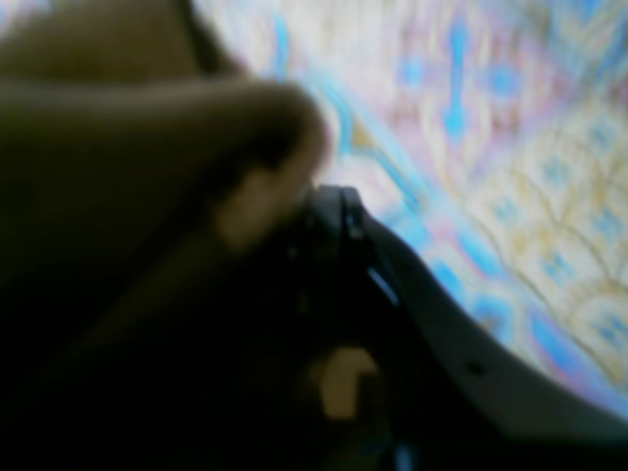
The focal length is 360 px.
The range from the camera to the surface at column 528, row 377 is 0.053 m.
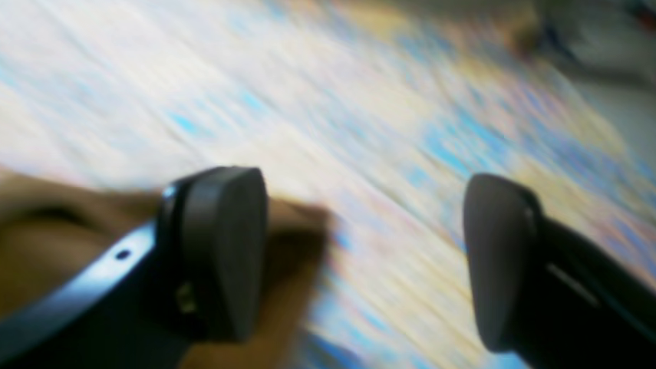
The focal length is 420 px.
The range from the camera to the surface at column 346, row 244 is 0.276 m.
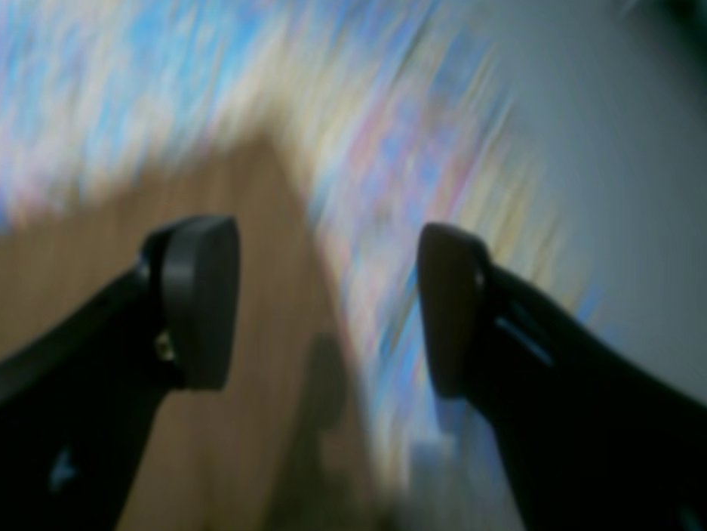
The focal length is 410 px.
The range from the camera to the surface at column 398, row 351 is 0.245 m.
